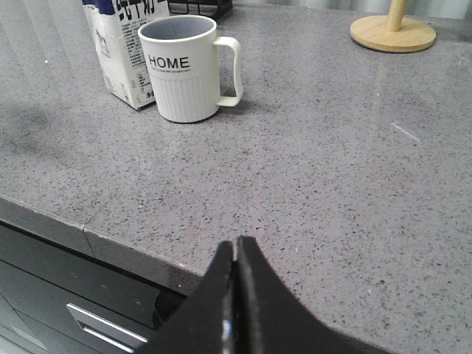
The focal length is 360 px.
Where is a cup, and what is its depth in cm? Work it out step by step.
Position in the image: (185, 70)
Opposite edges: (182, 15), (209, 116)
Apparent size = sqrt((209 - 182)^2 + (116 - 15)^2) = 105 px
True size ≈ 11.6 cm
Distance = focal length * true size / apparent size = 360 * 11.6 / 105 = 39.8 cm
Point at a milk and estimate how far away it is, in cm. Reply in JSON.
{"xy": [119, 51], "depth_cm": 39.3}
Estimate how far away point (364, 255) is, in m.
0.267
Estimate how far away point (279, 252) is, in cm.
27.2
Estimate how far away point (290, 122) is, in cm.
41.1
